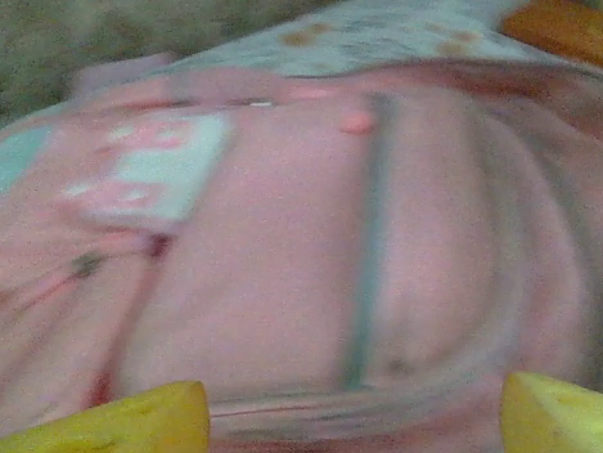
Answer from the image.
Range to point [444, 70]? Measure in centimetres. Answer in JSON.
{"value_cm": 31.9}
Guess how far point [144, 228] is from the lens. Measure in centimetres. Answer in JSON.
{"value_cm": 28.1}
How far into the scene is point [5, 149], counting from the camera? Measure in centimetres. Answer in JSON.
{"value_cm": 34.5}
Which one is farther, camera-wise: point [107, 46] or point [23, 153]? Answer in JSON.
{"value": "point [107, 46]"}
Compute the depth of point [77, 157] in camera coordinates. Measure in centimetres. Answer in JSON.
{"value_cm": 32.6}
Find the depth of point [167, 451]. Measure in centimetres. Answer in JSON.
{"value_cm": 7.9}
